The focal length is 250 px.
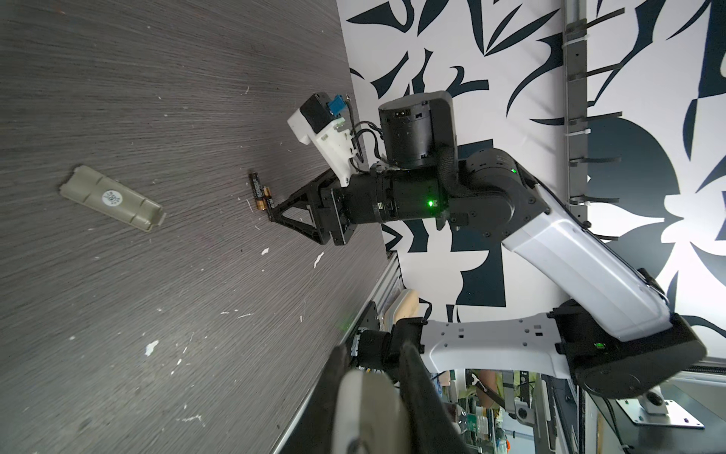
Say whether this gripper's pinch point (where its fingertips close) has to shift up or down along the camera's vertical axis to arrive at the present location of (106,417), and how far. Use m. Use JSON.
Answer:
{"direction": "down", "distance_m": 0.084}

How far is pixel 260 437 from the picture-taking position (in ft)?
0.97

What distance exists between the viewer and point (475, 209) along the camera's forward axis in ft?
0.76

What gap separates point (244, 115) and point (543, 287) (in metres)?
0.74

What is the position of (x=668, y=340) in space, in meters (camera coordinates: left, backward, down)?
(-0.292, -0.250, 0.115)

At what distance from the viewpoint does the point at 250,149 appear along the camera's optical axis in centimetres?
31.7

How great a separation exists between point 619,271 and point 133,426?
1.450ft

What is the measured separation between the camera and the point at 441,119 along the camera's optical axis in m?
0.23

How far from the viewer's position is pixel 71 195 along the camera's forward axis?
0.576 feet

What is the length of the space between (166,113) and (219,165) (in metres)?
0.06

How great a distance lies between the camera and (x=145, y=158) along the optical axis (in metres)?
0.22

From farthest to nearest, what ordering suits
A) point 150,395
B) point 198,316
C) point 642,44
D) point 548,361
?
point 642,44 > point 548,361 > point 198,316 > point 150,395

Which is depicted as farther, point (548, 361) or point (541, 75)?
point (541, 75)

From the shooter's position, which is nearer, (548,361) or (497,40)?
(548,361)

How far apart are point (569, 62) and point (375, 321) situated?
0.62 meters

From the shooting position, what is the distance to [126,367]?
19.5 centimetres

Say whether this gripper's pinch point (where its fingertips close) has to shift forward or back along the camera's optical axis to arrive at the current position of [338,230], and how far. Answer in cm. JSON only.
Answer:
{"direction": "forward", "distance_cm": 18.0}

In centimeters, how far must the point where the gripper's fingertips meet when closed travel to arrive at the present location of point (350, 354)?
42.4

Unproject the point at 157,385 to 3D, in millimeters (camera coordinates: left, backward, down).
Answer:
(179, -212, 131)

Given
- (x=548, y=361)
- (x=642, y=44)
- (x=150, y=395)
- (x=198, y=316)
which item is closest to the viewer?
(x=150, y=395)

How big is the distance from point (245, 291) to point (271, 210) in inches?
3.78

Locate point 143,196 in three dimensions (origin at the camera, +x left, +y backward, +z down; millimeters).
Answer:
(191, -212, -16)

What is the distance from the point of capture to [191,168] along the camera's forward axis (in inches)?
9.85

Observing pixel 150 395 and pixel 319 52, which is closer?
pixel 150 395

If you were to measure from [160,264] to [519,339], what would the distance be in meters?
0.43

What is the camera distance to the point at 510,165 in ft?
0.79

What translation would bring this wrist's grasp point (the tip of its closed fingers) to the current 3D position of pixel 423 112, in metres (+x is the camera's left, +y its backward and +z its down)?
(-0.046, -0.129, -0.137)
